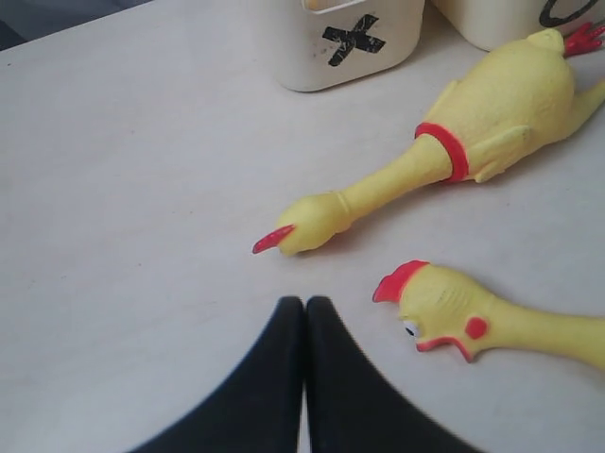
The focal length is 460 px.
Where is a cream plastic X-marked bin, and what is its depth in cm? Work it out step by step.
Pixel: (314, 51)
Edges: (257, 45), (415, 45)
Size in pixels = 415 − 257 = 158 px
True size ≈ 15.2 cm
Depth = focal length × true size ÷ size in pixels = 460 × 15.2 ÷ 158 = 44.3 cm
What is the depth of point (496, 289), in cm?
33.5
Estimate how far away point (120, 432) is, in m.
0.32
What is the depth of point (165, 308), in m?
0.37
